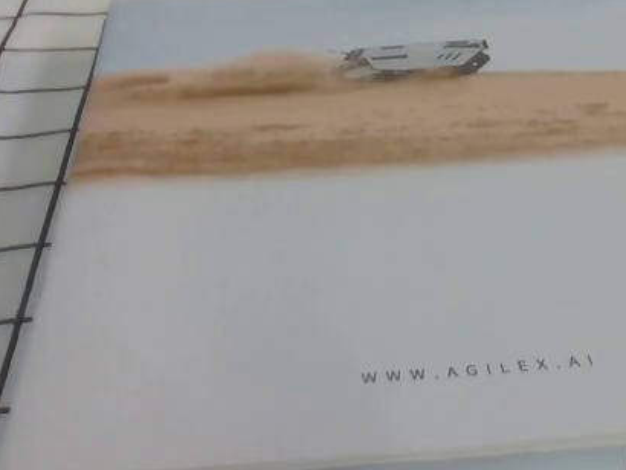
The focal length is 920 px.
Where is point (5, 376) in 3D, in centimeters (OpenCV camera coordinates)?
(-9.9, 4.6, 30.2)

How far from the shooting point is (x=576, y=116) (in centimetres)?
28.7

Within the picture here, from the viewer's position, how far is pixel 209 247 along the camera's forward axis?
0.247m

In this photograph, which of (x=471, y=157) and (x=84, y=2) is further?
(x=84, y=2)

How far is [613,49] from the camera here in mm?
319

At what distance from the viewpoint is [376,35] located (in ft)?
1.100

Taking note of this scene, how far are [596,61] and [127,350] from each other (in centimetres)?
18.8

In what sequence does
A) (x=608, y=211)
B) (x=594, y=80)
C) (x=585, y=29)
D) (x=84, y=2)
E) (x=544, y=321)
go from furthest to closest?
(x=84, y=2) > (x=585, y=29) > (x=594, y=80) > (x=608, y=211) > (x=544, y=321)

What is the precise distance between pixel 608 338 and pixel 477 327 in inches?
1.20

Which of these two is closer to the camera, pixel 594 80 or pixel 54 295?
pixel 54 295

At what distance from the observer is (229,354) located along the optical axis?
0.217 metres

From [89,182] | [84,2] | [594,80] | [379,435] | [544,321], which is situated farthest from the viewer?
[84,2]

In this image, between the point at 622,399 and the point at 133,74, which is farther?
the point at 133,74

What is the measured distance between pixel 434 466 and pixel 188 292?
77 millimetres

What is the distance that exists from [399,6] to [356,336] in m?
0.174

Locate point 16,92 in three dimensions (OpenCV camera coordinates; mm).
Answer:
(-139, -67, 444)

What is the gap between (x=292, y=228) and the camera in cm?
25.2

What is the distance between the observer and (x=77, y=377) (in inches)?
8.42

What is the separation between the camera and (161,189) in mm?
268

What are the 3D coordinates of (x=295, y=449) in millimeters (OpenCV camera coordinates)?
(-4, 46, 196)

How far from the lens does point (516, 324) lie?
0.219 metres

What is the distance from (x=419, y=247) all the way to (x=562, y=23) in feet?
0.452
